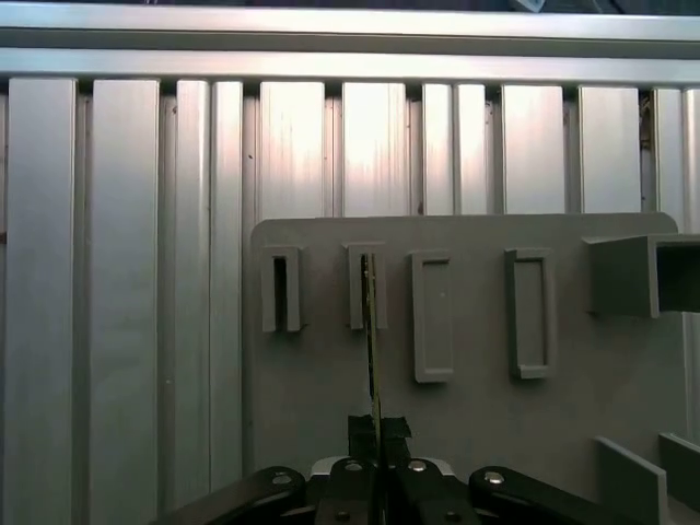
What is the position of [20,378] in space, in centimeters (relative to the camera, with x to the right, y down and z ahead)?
(-15.4, 5.2, 20.2)

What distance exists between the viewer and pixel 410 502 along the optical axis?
0.094 m

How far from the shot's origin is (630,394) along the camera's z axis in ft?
0.676

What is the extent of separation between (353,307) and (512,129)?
0.391 ft

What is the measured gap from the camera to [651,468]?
0.560 feet

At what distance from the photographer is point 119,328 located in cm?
20.4

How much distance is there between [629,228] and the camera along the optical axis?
210 millimetres

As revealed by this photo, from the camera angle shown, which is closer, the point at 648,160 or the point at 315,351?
the point at 315,351

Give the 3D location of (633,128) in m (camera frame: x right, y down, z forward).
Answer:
(0.145, -0.071, 0.217)

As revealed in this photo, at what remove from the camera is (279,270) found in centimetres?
18.4

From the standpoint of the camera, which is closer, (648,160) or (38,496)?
(38,496)

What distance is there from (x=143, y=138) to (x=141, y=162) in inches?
0.47

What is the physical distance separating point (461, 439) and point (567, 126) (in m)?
0.164

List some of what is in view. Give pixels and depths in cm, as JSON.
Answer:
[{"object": "grey fixture plate", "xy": [481, 438], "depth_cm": 20.2}, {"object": "ribbed table", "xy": [132, 275], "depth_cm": 20.6}]

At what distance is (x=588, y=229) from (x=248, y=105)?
178 millimetres

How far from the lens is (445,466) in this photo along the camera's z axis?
115mm

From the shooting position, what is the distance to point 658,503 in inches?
6.56
